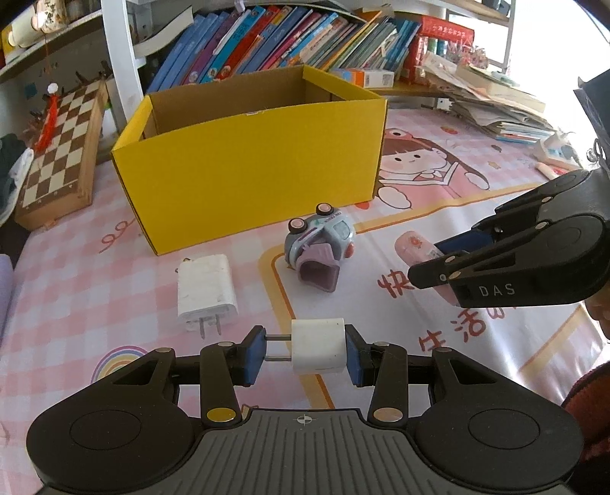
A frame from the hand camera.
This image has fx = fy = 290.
depth gap the spot at pixel (391, 118) vs the spot at pixel (227, 238): 23.0 centimetres
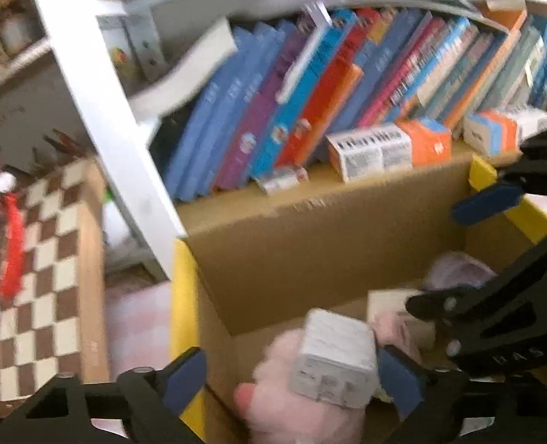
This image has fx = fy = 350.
depth gap the spot at pixel (500, 186) vs the spot at pixel (516, 279): 5.6 centimetres
